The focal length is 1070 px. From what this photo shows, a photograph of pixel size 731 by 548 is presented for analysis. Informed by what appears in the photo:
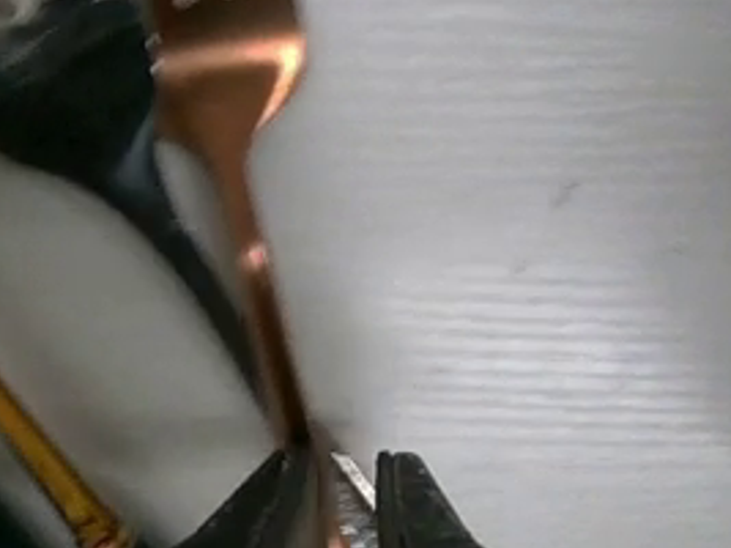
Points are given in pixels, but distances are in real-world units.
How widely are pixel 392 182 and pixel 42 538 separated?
0.07 metres

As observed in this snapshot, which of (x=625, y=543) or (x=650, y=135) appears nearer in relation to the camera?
(x=650, y=135)

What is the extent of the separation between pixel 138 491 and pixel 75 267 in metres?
0.04

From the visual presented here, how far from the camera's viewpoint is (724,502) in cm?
17.1

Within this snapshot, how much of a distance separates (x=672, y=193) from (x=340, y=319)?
0.05m

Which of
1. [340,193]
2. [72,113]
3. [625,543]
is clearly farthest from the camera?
[625,543]

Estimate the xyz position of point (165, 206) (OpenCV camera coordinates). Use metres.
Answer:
(-0.025, -0.008, 0.135)

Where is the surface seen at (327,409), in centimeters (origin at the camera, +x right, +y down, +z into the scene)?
(-0.6, 2.0, 15.6)

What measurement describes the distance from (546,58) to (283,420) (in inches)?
2.42

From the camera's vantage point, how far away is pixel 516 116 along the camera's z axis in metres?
0.15

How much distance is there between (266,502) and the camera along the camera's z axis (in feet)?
0.39

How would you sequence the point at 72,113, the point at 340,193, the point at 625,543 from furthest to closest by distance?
the point at 625,543 > the point at 340,193 > the point at 72,113

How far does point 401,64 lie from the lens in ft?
0.47

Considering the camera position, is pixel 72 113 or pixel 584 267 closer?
pixel 72 113

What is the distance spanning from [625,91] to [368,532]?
7.4 cm

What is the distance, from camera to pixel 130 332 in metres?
0.15

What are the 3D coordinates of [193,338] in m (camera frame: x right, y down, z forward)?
(-0.024, 0.009, 0.150)

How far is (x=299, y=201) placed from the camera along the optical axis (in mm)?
146

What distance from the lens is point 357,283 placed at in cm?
15.1

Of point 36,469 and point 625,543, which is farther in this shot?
point 625,543

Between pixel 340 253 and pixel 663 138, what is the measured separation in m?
0.05

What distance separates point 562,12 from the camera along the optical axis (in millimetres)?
143

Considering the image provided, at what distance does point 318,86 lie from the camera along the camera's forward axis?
0.465 ft
